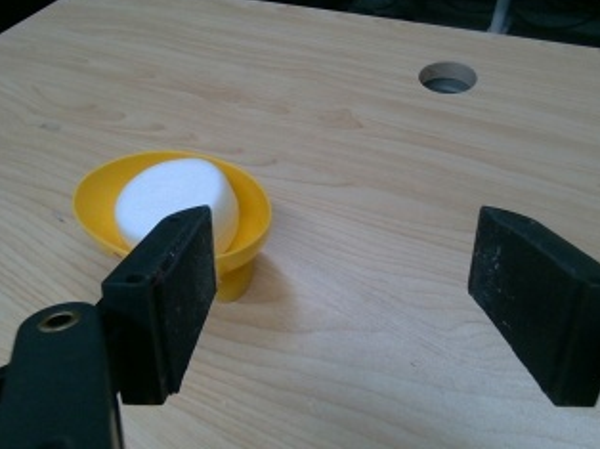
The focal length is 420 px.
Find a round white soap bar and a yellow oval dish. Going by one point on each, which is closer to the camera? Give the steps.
Round white soap bar: at (184, 184), depth ≈ 23.1 cm
Yellow oval dish: at (102, 184), depth ≈ 25.9 cm
Depths: 23.1 < 25.9
Closer to the camera: round white soap bar
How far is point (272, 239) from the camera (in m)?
0.280
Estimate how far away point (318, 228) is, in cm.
28.1
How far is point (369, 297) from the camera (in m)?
0.246
